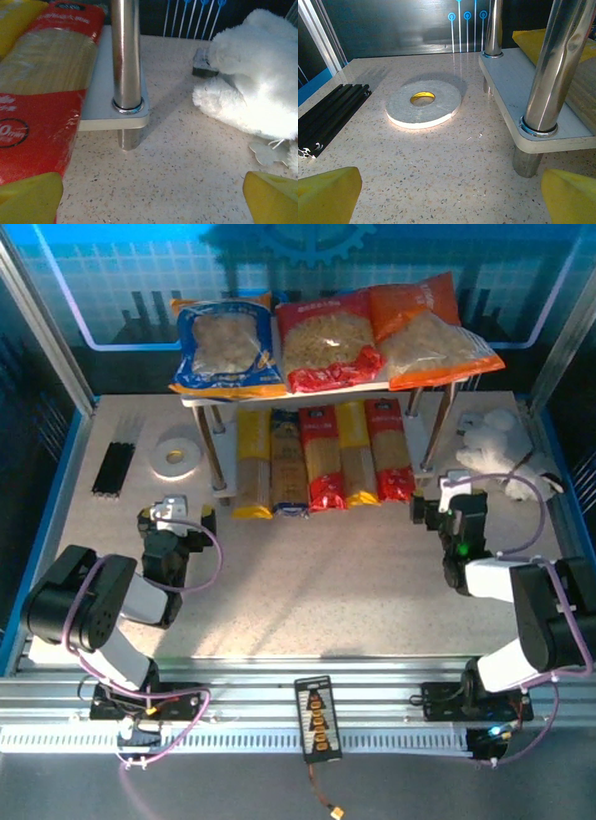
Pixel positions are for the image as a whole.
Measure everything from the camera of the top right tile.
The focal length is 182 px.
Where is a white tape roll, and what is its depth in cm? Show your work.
Pixel: (424, 102)
Edges: (386, 113), (460, 95)
Span in pixels = √((460 − 386)² + (113 − 95)²) = 76 px
Physical span ≈ 11.9 cm
Distance = focal length × physical span ÷ span in pixels = 182 × 11.9 ÷ 76 = 28.5 cm
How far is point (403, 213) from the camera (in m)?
0.167
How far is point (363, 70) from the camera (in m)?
0.427
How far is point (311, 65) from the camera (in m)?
0.432
